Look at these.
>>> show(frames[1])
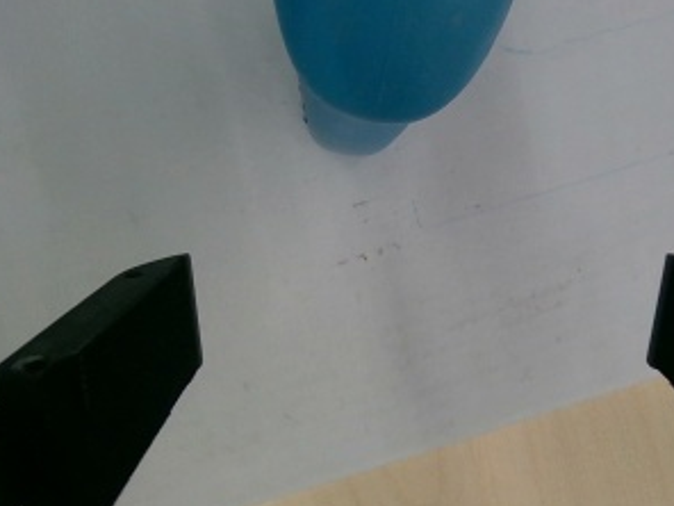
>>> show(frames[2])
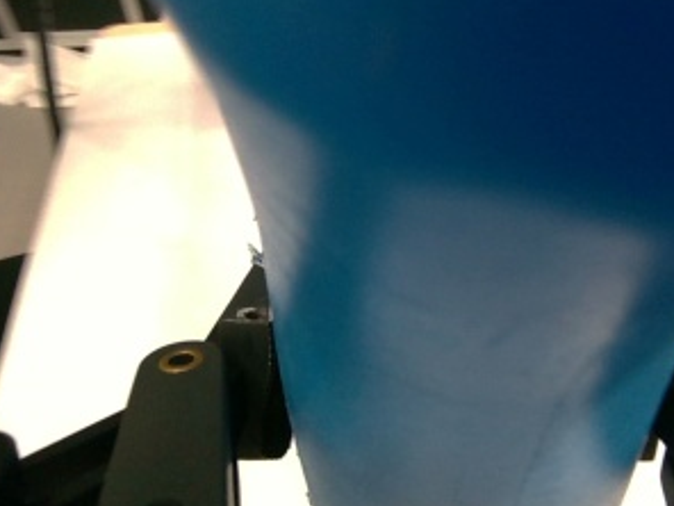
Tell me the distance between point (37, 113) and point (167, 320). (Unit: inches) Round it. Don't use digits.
sixty-seven inches

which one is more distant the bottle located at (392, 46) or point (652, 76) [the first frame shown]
point (652, 76)

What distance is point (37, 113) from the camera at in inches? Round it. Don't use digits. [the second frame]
sixty-six inches

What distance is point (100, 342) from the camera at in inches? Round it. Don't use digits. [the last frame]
eleven inches

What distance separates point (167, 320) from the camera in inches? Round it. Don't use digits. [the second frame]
twelve inches

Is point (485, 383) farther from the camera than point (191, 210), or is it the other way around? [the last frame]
point (191, 210)

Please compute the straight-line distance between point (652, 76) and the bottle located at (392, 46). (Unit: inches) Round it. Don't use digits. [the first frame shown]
nine inches

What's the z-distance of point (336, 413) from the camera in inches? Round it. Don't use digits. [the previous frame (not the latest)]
eleven inches

